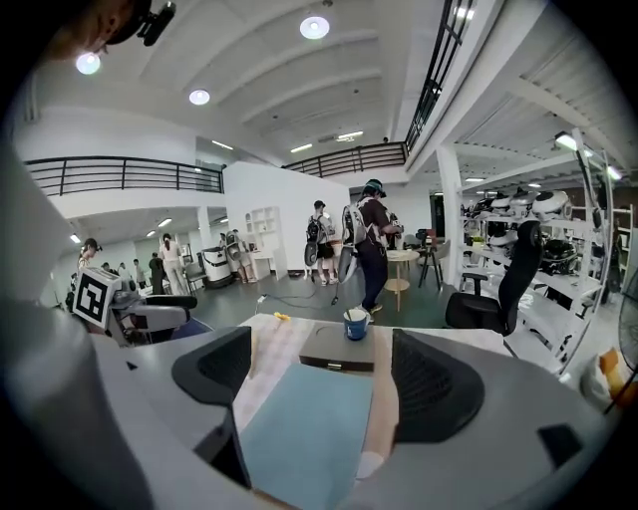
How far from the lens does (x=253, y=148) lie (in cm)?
548.7

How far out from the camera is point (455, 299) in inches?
41.20

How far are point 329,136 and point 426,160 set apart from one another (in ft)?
19.393

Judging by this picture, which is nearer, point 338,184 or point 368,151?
point 338,184

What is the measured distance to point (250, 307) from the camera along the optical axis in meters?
2.395

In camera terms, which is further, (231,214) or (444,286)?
(231,214)

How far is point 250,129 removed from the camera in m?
5.134

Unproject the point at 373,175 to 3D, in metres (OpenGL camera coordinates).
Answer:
(1.632, 2.514, -4.234)

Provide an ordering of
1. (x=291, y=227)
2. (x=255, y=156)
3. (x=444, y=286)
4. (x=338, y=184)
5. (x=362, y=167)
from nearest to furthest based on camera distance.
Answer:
(x=444, y=286) < (x=338, y=184) < (x=291, y=227) < (x=362, y=167) < (x=255, y=156)

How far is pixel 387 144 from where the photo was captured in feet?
13.025

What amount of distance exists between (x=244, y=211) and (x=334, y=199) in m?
2.692

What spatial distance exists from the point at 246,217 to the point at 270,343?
4.010 m

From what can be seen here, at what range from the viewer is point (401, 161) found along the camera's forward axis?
402.8cm

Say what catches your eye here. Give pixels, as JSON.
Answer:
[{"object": "panel", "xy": [305, 427]}]

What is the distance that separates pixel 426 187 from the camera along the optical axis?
4.686 m

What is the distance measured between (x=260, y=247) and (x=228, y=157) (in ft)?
17.997

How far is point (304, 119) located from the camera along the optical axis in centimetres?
506.1

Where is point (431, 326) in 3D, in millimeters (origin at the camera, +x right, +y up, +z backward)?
(1231, -783, -1374)
